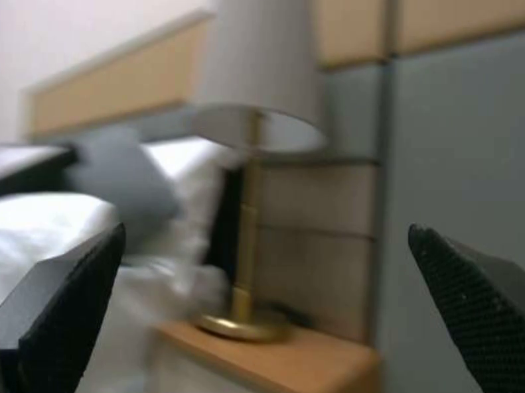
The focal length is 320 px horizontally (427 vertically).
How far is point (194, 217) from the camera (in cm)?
78.2
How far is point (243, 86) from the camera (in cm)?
55.7
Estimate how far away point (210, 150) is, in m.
0.824
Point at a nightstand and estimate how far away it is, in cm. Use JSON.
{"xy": [310, 387], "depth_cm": 46.6}
